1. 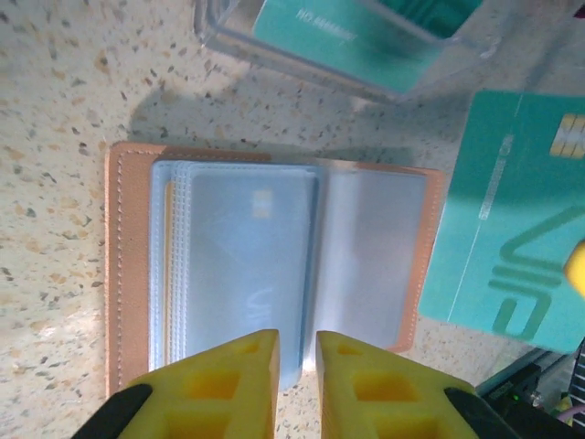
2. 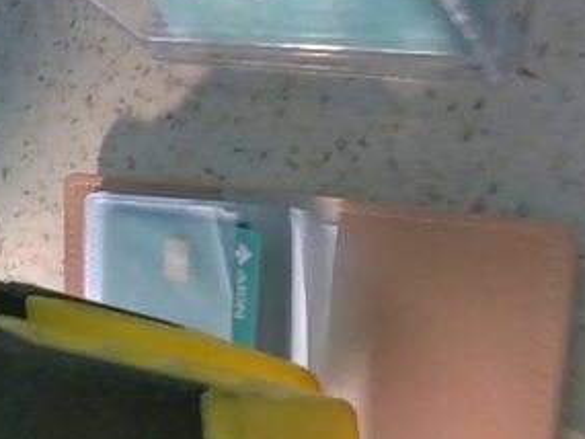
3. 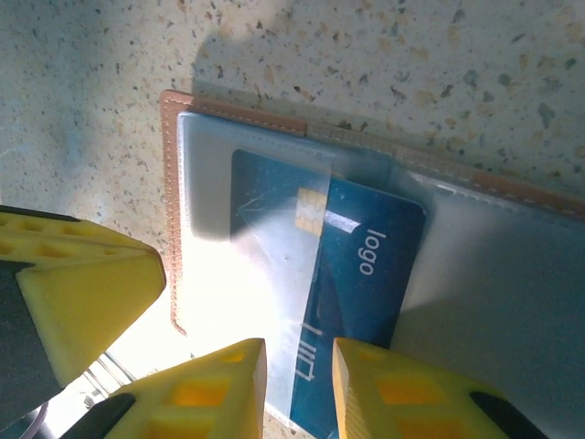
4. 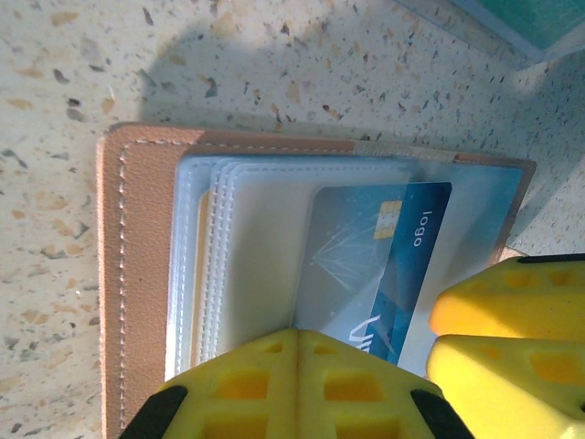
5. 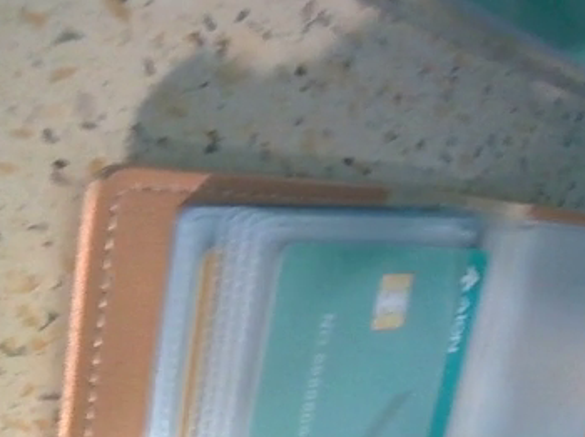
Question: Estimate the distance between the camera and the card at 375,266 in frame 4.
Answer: Roughly 0.107m.

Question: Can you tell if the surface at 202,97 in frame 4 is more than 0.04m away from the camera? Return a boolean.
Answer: True

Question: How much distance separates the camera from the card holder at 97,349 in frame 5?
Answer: Roughly 0.098m.

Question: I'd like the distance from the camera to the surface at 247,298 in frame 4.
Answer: Roughly 0.083m.

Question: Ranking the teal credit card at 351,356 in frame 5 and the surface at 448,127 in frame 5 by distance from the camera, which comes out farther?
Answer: The surface at 448,127 in frame 5.

